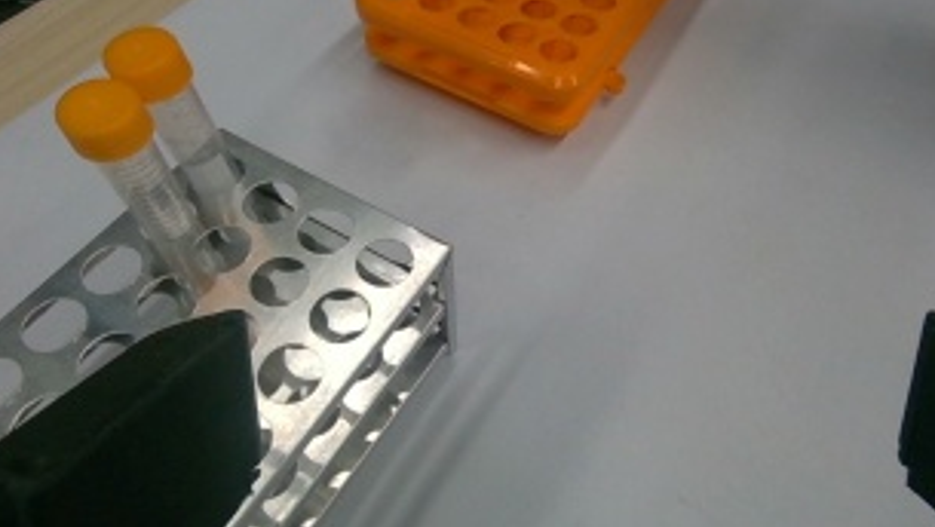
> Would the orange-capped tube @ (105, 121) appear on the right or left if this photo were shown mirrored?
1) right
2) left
1)
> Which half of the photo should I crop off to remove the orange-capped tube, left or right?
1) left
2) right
1)
